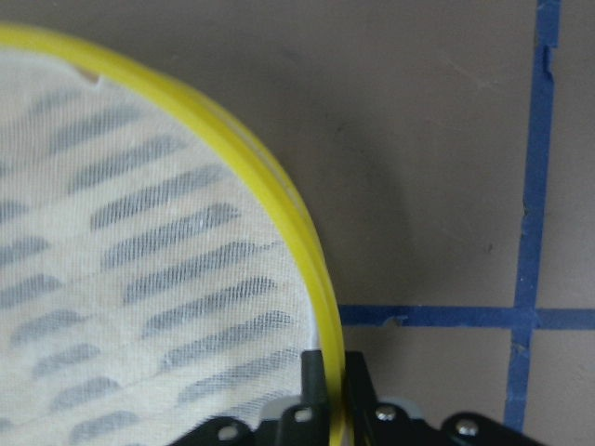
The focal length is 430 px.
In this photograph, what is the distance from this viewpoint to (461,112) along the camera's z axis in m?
0.184

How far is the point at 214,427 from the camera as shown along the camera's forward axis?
0.105 meters

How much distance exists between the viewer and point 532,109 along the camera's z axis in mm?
183

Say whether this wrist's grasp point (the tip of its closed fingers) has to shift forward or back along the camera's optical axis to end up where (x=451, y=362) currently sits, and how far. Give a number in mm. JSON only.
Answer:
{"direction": "forward", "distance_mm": 40}

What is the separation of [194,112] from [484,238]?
135 millimetres

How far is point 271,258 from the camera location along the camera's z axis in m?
0.158

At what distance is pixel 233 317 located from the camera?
16.5cm

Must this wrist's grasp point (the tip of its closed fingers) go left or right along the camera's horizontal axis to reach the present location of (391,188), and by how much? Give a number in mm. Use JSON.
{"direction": "right", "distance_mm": 28}

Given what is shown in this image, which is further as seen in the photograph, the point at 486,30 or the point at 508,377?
the point at 508,377

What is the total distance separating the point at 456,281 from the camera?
194 mm

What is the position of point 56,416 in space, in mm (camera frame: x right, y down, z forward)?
(-98, 78, 174)

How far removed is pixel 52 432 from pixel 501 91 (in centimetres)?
23.3

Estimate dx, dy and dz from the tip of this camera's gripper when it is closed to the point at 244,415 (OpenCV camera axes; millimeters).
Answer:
(-33, 19, 12)

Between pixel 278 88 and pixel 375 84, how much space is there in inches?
1.60

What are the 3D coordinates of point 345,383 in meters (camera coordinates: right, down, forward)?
(0.015, 0.053, 0.144)

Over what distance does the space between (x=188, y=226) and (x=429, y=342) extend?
0.120 metres

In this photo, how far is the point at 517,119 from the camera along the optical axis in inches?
7.24

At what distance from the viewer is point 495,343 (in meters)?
0.198

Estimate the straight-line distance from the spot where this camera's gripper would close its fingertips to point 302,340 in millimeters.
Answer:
17

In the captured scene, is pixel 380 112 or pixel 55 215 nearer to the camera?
pixel 55 215

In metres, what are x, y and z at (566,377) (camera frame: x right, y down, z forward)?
(0.125, 0.072, 0.201)

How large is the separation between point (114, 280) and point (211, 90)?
0.284 ft

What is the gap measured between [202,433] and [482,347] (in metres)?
0.143

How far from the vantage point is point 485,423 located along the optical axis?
105mm

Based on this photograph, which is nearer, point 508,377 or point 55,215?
point 55,215
